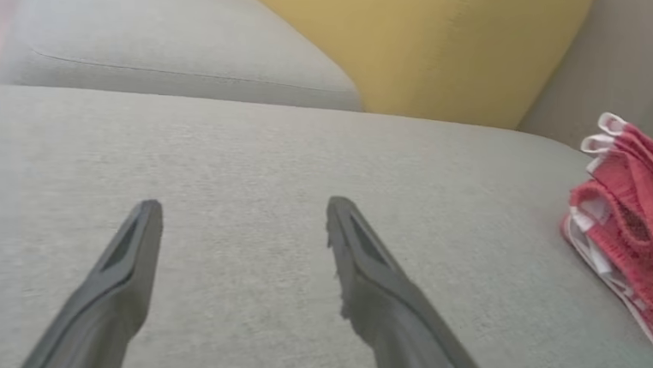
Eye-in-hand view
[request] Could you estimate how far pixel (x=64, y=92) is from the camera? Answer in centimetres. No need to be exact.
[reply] The camera is 30 cm from pixel (x=64, y=92).
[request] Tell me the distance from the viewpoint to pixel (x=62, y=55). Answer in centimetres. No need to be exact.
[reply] Maybe 45 cm.
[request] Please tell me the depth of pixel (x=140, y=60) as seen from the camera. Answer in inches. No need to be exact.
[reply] I'd say 19 in.
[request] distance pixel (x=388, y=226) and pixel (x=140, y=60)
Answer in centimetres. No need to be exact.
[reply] roughly 38 cm
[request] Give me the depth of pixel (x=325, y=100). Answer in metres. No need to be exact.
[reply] I'd say 0.66 m.
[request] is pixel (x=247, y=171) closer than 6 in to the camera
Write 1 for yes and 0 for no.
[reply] 0
